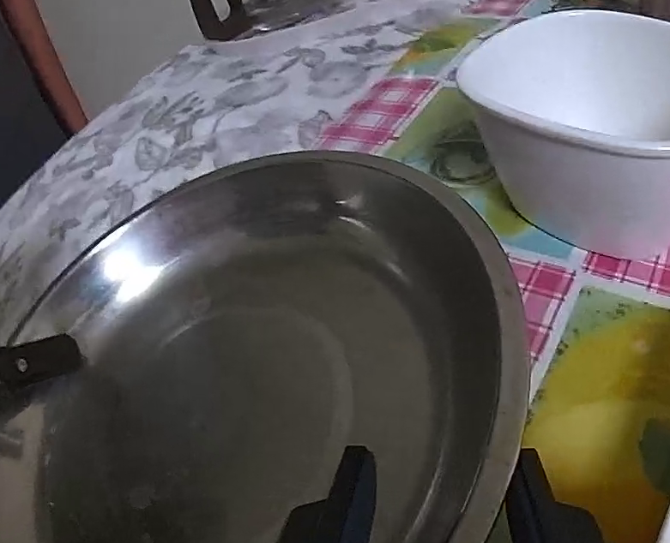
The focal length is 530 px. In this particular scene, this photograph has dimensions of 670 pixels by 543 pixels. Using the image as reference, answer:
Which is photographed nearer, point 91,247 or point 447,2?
point 91,247

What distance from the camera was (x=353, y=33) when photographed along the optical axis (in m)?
0.427

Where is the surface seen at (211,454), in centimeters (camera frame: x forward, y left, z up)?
(17.4, 4.5, -6.2)

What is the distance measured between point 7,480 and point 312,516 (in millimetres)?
160

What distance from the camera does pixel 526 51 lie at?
8.15 inches

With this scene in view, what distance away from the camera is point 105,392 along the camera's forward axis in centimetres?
21.0

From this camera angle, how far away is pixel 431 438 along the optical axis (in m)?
0.146

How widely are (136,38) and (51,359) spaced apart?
3.304ft

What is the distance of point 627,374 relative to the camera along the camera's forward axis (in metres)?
0.149

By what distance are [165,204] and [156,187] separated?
0.383ft

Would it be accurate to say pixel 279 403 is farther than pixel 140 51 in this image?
No

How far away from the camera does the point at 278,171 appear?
0.215 metres

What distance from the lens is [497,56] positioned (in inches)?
7.89

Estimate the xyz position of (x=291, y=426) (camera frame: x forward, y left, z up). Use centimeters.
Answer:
(17.0, 1.5, -5.1)

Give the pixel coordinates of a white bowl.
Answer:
[606, 131]

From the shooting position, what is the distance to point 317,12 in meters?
0.474

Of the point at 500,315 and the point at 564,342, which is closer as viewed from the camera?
the point at 500,315
